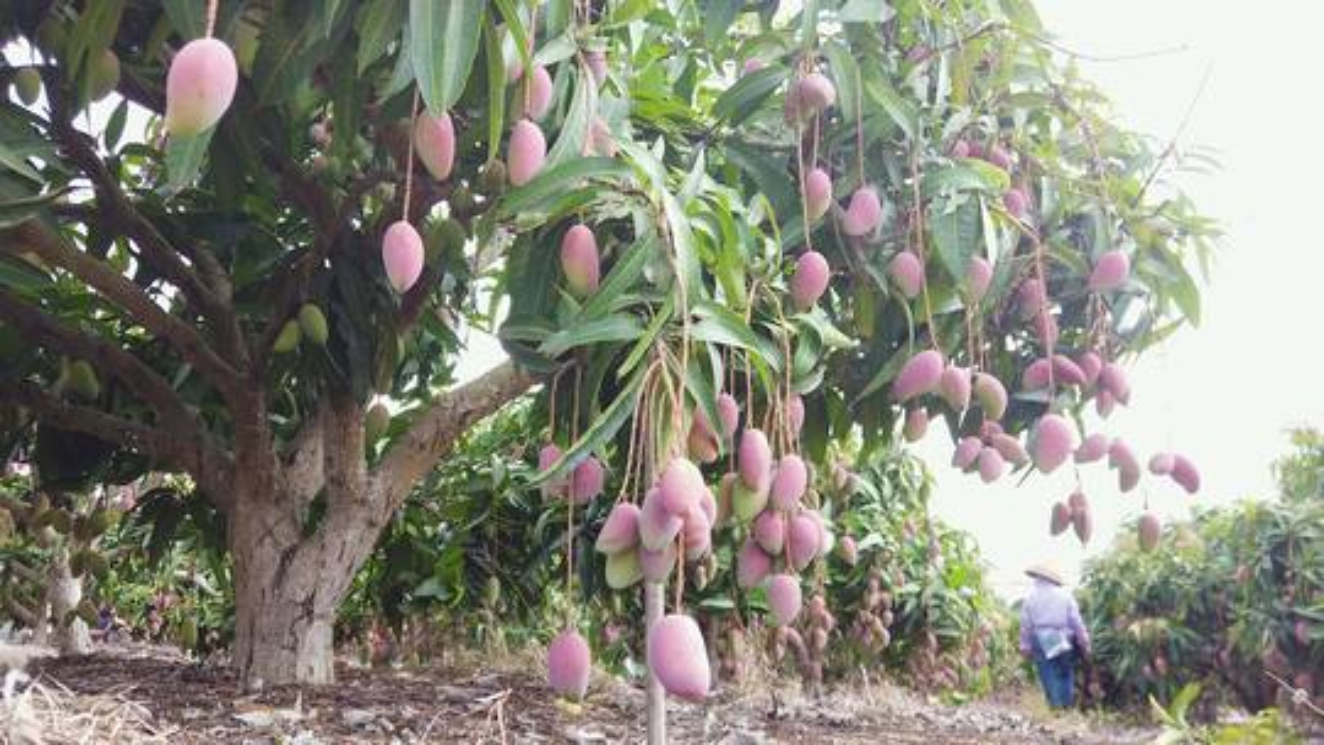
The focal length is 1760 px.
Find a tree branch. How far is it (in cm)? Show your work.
Position in the image: (150, 234)
Opposite edges: (47, 79), (246, 366)
Size in the image = √((246 - 47)² + (366 - 79)²) = 349 px
Physical size ≈ 93.4 cm
Depth = focal length · physical size / size in the image = 1760 · 93.4 / 349 = 471.0 cm
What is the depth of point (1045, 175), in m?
4.599
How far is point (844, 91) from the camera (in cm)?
410.3
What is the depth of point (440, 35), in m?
3.184
